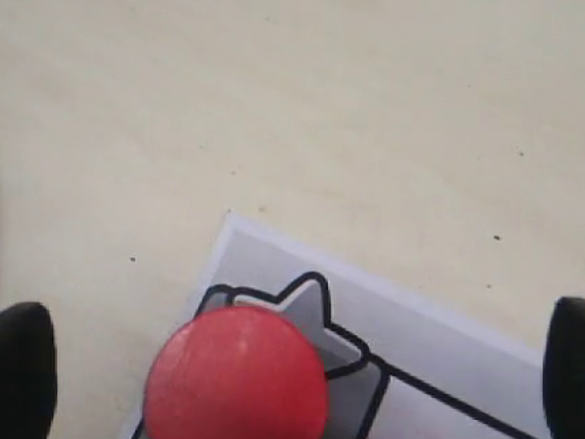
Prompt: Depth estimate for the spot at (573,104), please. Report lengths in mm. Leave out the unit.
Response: 194

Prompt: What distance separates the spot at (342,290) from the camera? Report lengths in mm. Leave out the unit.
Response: 183

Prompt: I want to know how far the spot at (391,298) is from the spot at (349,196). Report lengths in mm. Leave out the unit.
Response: 31

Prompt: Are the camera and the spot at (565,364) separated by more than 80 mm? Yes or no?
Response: Yes.

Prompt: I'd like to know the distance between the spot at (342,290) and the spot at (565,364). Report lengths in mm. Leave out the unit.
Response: 75

